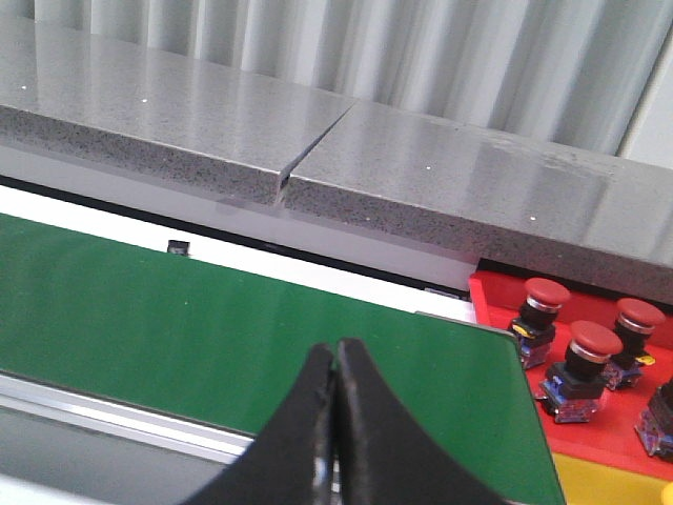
How far does the spot at pixel [368, 32] lie from the point of view of this shot? A rough figure will do.
Answer: 102 centimeters
How far is the spot at pixel [568, 307] located from the spot at pixel [435, 371]? A rough figure will do.
Answer: 28 centimeters
How far off is the spot at pixel [435, 371] from whoever took this picture? A rough figure will do.
Answer: 33 centimeters
distance camera the spot at pixel [166, 259]
A rough figure will do.
Answer: 38 centimeters
I need the depth offset of the spot at pixel [568, 307] relative to the spot at pixel [264, 443], please. A rough figure will do.
Answer: 47 centimeters
depth of the spot at pixel [344, 54]
A rough figure will do.
Answer: 105 centimeters
Estimate depth: the spot at pixel [521, 332]. A rough figure will do.
Answer: 45 centimeters
